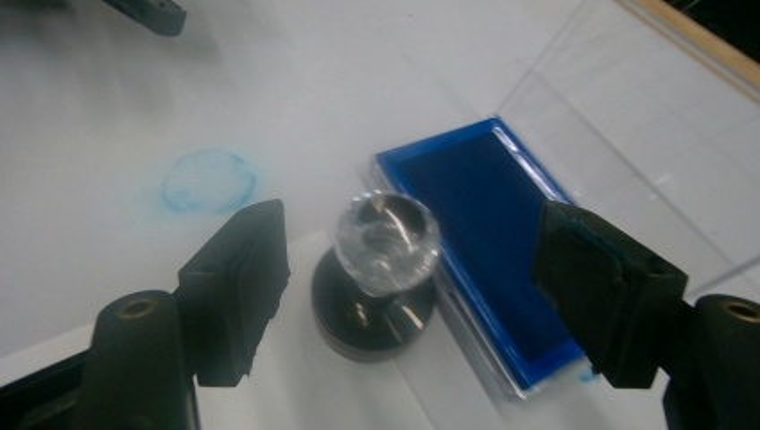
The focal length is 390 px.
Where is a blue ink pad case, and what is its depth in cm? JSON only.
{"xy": [468, 171], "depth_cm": 21.4}
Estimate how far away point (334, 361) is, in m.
0.167
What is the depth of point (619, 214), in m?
0.228
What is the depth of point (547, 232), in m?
0.096
